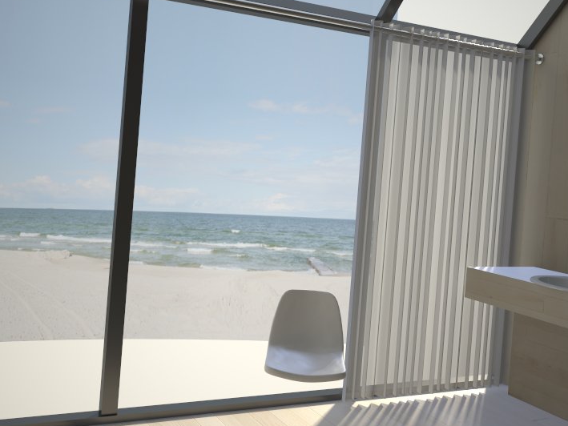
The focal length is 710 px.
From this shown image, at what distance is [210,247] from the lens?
1410cm

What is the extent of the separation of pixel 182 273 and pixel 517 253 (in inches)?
405

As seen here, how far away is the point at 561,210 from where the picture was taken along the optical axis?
4174 millimetres

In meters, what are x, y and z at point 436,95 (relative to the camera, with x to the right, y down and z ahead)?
(0.88, -0.67, 4.03)

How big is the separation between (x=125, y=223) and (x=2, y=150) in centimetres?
1029

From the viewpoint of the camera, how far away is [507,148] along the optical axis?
425 cm

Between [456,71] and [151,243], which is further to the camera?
[151,243]

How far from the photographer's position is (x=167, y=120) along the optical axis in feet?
44.8

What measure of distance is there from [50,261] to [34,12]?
455 centimetres

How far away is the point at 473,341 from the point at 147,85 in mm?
10444

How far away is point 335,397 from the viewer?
13.1 feet

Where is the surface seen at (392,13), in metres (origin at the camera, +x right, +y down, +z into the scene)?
(0.60, -1.11, 3.87)

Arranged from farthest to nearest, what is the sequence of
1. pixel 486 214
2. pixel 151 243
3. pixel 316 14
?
pixel 151 243
pixel 486 214
pixel 316 14

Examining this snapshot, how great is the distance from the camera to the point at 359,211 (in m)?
3.81

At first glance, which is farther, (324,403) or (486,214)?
(486,214)

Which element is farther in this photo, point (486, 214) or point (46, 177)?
point (46, 177)

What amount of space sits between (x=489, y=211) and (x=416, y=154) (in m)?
0.62

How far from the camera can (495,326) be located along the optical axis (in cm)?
433

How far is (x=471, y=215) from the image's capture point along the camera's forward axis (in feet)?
13.9

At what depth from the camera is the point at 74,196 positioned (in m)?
13.3

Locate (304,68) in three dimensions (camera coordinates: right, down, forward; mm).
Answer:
(421, -2918, 14149)

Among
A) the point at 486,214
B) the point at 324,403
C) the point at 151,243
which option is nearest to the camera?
the point at 324,403

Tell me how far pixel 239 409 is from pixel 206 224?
34.1 ft
